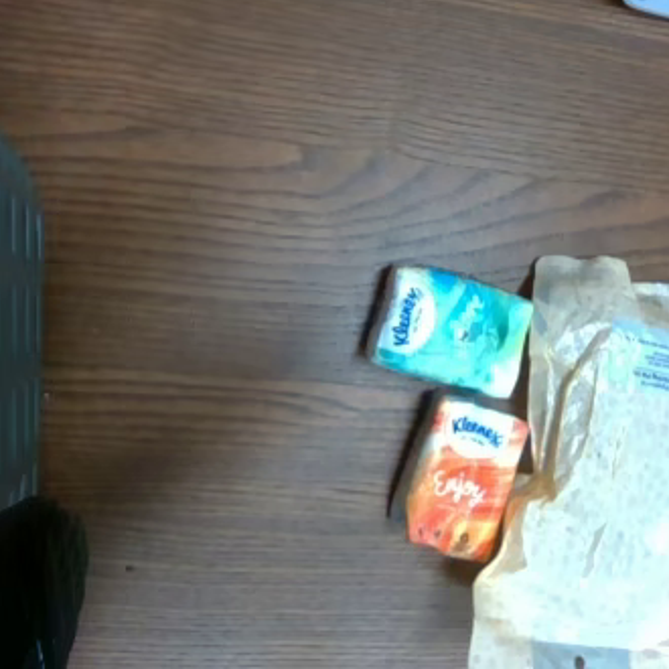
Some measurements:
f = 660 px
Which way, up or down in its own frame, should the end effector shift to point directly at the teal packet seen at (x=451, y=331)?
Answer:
down
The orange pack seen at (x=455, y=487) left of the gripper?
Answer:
no
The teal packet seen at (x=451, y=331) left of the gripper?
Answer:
no
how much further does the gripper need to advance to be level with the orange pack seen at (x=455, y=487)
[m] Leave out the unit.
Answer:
0.187
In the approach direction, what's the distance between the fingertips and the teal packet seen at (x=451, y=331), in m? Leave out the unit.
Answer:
0.218
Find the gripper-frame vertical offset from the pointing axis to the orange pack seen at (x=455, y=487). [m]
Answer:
0.156 down
